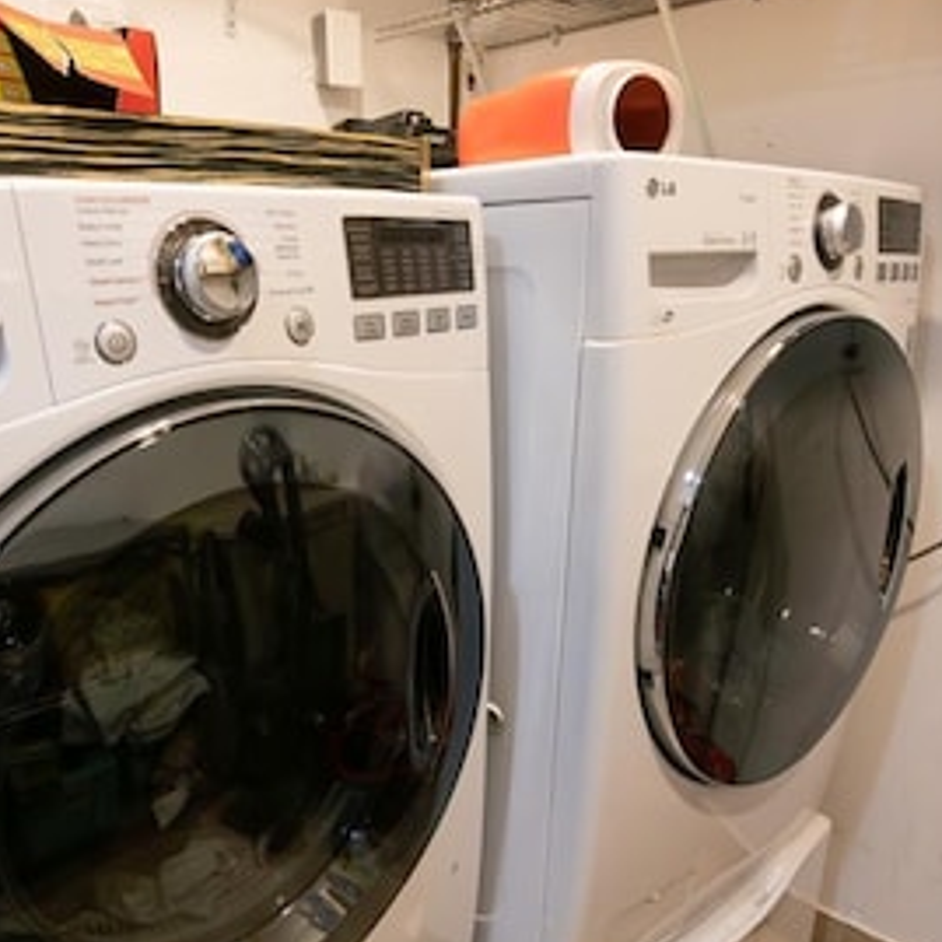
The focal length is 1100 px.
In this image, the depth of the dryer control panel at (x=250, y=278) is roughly 83.5 cm.
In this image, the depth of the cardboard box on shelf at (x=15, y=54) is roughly 95.4 cm.
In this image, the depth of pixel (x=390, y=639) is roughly 100.7 cm.
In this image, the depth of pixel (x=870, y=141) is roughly 158.8 cm.
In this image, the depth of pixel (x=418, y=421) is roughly 97.6 cm.
